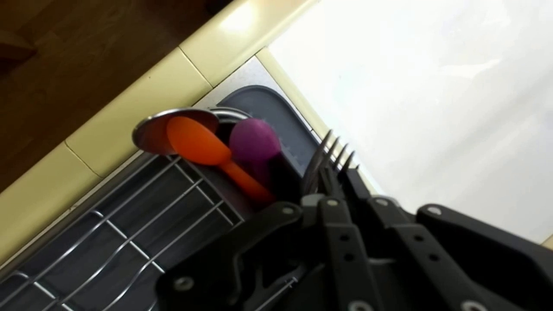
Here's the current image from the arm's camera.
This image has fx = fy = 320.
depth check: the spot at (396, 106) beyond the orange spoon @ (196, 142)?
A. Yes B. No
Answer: A
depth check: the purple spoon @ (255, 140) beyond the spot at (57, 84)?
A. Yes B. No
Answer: B
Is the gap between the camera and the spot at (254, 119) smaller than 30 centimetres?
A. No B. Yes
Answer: B
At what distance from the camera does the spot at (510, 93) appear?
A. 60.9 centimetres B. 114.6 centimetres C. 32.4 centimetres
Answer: A
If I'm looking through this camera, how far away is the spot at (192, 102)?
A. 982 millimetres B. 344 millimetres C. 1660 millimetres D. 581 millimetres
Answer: B
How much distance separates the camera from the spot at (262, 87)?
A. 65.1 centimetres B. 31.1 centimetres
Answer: B
